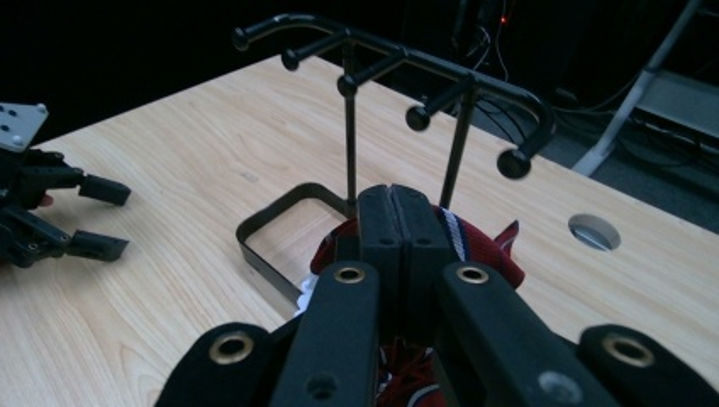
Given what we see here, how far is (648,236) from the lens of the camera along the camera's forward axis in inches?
14.60

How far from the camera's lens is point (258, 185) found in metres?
0.406

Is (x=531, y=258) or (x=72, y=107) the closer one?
(x=531, y=258)

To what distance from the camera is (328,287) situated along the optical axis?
0.068m

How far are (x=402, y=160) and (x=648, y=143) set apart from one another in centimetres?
174.2

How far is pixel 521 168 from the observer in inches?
5.58

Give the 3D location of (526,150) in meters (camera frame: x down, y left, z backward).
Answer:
(-0.021, -0.066, -0.145)

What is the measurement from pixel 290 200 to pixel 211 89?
0.974 feet

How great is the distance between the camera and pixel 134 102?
0.898 m

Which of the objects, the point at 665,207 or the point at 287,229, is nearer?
the point at 287,229

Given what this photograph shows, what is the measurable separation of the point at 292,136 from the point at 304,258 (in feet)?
0.667

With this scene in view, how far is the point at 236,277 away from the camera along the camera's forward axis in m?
0.322

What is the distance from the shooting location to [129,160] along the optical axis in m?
0.430

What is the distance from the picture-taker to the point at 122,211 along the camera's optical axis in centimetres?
37.2

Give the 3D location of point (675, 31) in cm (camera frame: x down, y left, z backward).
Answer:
(-55.5, -102.2, -118.3)

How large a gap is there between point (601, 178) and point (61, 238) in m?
1.669

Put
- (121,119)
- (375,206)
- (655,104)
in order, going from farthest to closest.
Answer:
1. (655,104)
2. (121,119)
3. (375,206)

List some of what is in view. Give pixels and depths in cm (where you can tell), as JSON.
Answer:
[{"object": "cloth", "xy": [475, 243]}, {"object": "rack", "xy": [399, 58], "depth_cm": 20.7}]
